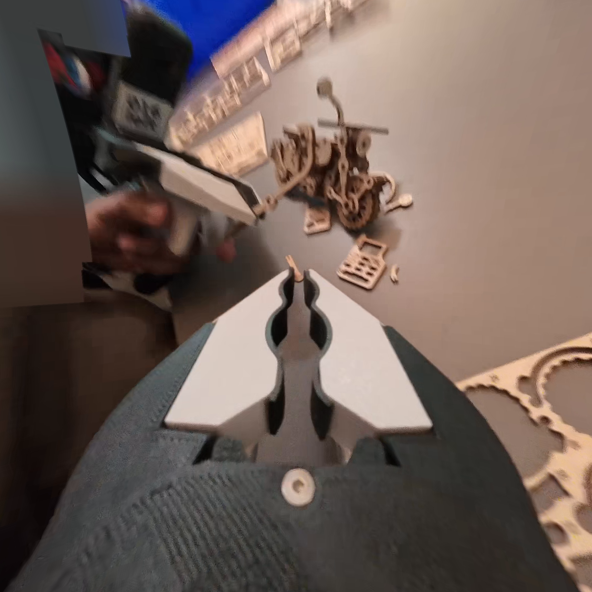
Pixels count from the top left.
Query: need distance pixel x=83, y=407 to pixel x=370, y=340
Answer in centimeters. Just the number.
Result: 20.7
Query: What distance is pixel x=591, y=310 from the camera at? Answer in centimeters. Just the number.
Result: 12.9
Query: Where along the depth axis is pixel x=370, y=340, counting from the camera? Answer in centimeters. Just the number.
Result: 8.8
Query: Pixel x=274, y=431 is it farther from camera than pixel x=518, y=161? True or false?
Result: false
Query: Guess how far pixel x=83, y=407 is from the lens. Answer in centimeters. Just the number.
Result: 19.2
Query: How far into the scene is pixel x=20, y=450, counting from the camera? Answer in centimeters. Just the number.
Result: 15.2
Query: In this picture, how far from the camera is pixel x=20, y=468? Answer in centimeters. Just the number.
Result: 14.8
